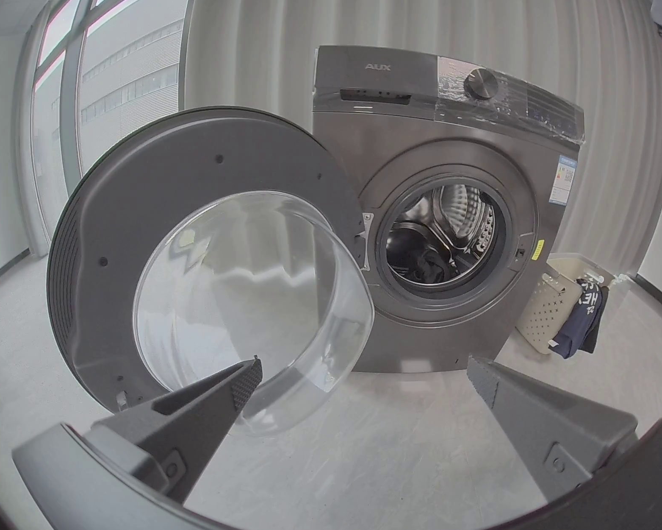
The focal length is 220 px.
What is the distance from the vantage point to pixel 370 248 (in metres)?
0.46

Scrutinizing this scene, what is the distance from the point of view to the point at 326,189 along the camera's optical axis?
287 mm

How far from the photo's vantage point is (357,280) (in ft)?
0.97

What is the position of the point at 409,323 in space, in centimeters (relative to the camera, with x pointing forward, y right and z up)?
(54.3, 20.2, -15.7)

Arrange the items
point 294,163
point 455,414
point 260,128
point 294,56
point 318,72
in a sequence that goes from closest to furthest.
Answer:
point 260,128 < point 294,163 < point 318,72 < point 455,414 < point 294,56

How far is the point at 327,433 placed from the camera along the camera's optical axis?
519 millimetres

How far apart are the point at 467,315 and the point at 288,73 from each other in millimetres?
1048

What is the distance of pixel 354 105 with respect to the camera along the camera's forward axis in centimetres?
31.6

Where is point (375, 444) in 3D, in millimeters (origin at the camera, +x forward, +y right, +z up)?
(483, 104, -480)

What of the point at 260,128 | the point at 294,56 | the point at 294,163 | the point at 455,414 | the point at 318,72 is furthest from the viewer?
the point at 294,56

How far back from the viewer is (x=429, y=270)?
23.24 inches

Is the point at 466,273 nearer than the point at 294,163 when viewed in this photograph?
No

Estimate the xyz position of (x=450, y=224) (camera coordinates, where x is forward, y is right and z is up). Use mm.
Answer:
(685, 414, 139)

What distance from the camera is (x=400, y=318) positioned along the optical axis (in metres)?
0.54

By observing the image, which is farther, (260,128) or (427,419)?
(427,419)

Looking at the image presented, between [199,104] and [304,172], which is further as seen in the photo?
[199,104]

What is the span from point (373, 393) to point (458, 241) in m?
0.60

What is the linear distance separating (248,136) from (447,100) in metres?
0.33

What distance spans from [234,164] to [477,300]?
0.59 meters

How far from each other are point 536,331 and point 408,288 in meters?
0.67

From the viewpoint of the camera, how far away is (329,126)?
34.1 centimetres

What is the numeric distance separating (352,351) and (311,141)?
28.8 cm

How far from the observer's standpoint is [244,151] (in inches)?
7.37
